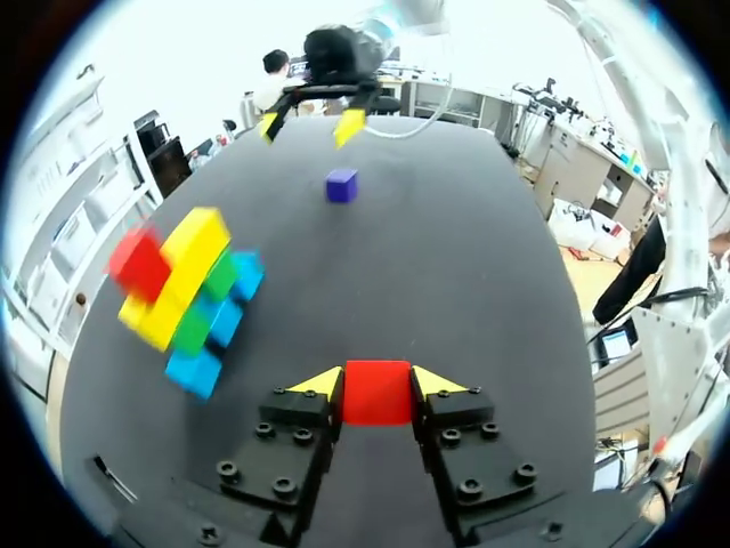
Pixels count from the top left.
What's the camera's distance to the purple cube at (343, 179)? From the look of it, the purple cube at (343, 179) is 26.0 cm from the camera.
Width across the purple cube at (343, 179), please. For the purple cube at (343, 179), the width is 3.5 cm.
